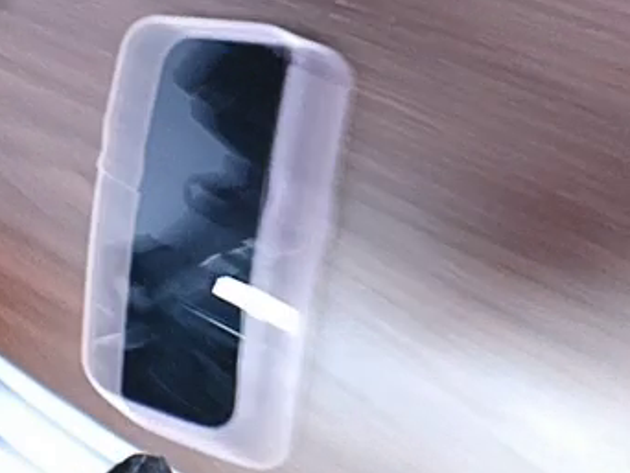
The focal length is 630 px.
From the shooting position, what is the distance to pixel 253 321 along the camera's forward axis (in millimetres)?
231

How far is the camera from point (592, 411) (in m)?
0.197

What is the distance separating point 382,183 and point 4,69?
187mm

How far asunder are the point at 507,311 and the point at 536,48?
90mm

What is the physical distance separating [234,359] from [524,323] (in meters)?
0.107

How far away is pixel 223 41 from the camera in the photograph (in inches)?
8.93

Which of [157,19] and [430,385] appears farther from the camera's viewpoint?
[157,19]

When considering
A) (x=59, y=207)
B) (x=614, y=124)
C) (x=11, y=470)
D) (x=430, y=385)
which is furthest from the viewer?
(x=11, y=470)

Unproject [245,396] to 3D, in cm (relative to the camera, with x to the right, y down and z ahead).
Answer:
(-2.7, 6.1, 23.4)

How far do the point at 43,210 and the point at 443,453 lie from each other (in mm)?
192

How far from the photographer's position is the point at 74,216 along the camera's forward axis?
0.254m

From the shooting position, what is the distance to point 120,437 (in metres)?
0.255

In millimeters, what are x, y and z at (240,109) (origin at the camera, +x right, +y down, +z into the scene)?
(-28, -46, 226)

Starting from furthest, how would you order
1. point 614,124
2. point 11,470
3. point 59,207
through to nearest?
point 11,470 → point 59,207 → point 614,124

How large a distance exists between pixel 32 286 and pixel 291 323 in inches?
4.95

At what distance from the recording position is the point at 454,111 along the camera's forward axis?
20.4 centimetres

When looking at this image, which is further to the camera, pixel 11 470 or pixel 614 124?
pixel 11 470

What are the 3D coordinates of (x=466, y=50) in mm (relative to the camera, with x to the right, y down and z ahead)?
(51, -63, 201)

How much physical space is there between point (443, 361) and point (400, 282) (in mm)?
31

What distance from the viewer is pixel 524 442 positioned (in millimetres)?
205

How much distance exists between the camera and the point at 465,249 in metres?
0.206

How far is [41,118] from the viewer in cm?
25.7

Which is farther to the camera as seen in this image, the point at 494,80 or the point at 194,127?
the point at 194,127
